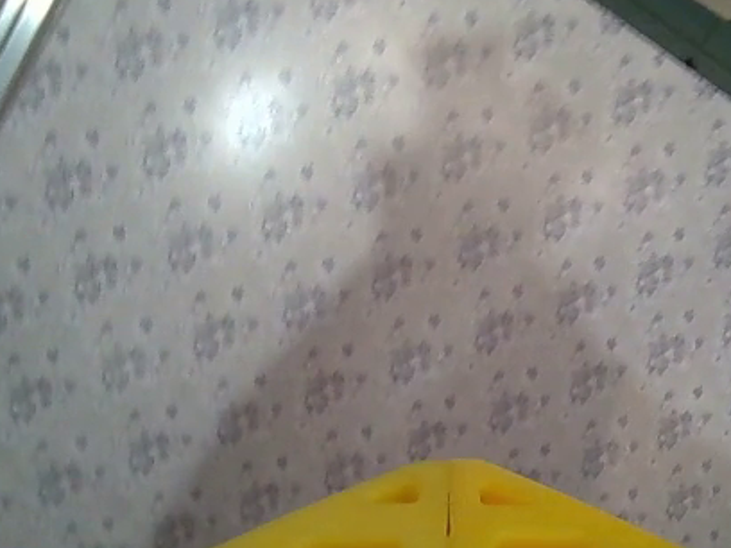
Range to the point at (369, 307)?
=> approx. 672 mm
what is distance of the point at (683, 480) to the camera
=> approx. 736 mm
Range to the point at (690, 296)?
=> approx. 689 mm
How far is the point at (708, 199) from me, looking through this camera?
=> approx. 667 mm
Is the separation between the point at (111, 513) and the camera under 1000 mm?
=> yes
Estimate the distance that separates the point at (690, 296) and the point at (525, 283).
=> approx. 176 mm
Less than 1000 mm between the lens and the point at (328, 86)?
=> yes
